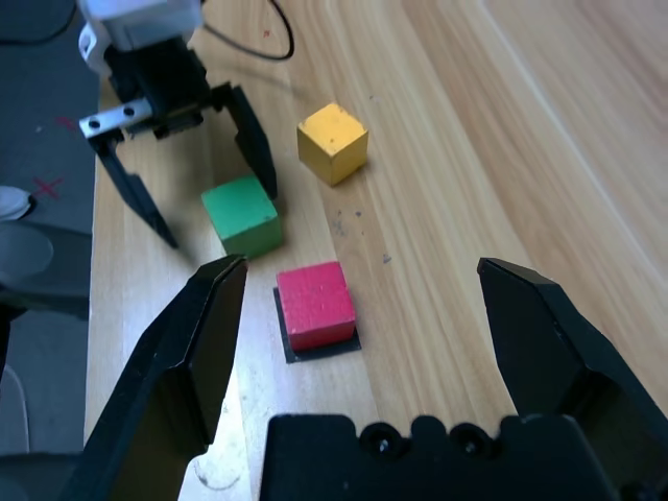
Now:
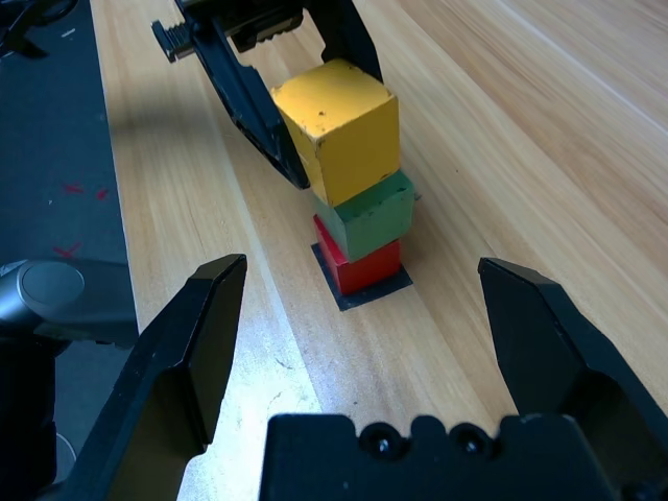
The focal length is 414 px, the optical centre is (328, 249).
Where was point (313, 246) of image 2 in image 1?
[275, 291]
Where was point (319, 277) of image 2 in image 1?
[274, 324]
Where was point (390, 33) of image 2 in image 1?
[401, 70]
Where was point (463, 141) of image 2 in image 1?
[444, 208]
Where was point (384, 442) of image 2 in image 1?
on the gripper
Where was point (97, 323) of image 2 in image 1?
[59, 296]
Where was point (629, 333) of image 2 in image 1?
hidden
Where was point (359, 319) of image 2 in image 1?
[302, 376]
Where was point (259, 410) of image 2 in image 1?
hidden
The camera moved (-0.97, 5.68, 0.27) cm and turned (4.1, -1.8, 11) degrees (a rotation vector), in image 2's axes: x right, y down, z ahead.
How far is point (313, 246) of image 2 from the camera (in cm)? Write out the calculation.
In image 1: (275, 291)
Lens distortion: small
Corrected for the turn = (275, 291) rotated by (-4.1, 1.8, -11) degrees = (299, 329)
Disparity in y = 329 − 246 = 83 px
Pixels from centre = 329 − 249 = 80 px
Depth = (focal length × move down − pixels from centre × move ahead) / disparity = (414 × 5.68 − 80 × 0.27) / 83 = (2351.52 − 21.6) / 83 = 2329.92 / 83 = 28.1 cm
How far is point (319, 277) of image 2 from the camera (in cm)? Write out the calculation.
In image 1: (274, 324)
Lens distortion: small
Corrected for the turn = (274, 324) rotated by (-4.1, 1.8, -11) degrees = (305, 362)
Disparity in y = 362 − 277 = 85 px
Pixels from centre = 362 − 249 = 113 px
Depth = (focal length × move down − pixels from centre × move ahead) / disparity = (414 × 5.68 − 113 × 0.27) / 85 = (2351.52 − 30.51) / 85 = 2321.01 / 85 = 27.3 cm
